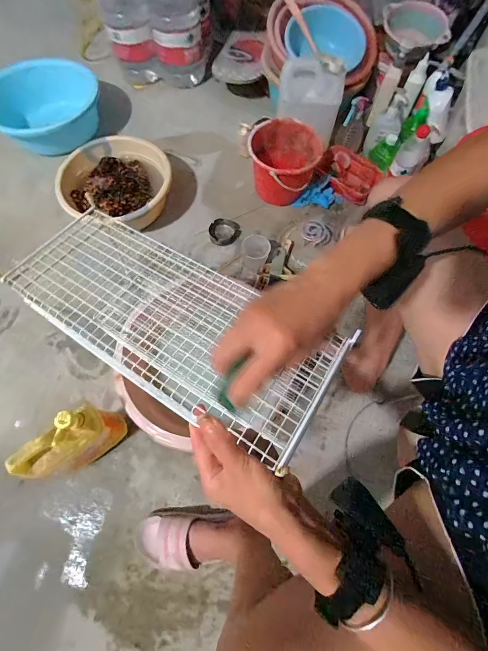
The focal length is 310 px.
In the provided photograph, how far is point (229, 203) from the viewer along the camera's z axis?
1.031 metres

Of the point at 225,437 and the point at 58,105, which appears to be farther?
the point at 58,105

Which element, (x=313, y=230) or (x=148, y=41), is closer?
(x=313, y=230)

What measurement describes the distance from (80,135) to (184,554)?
1291 millimetres

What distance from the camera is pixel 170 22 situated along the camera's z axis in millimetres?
1026

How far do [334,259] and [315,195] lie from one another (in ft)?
2.620

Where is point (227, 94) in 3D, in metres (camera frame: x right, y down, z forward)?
(-0.059, -0.842, 1.133)

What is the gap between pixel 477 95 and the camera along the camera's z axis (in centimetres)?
106.5

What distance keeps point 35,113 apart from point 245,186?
719 millimetres

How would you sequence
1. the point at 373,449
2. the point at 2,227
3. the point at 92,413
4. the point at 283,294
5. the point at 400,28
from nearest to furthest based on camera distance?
the point at 283,294 → the point at 92,413 → the point at 373,449 → the point at 2,227 → the point at 400,28

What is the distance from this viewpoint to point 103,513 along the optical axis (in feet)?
2.243

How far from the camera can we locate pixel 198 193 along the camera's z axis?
0.997 meters

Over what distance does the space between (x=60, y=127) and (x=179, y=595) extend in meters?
1.367

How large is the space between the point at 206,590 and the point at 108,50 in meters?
1.693

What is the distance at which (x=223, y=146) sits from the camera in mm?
1051

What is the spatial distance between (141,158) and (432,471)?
1.062 m

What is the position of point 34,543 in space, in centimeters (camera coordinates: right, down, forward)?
(-45.6, 47.5, 68.7)

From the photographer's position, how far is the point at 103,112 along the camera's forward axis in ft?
3.704

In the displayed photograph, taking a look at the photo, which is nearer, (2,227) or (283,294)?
(283,294)

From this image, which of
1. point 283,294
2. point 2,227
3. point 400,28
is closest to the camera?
point 283,294

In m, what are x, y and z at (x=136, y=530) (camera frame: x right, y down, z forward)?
(-0.228, 0.435, 0.666)

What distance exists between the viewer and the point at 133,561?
0.652m

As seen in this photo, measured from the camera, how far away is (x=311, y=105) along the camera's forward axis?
2.882ft
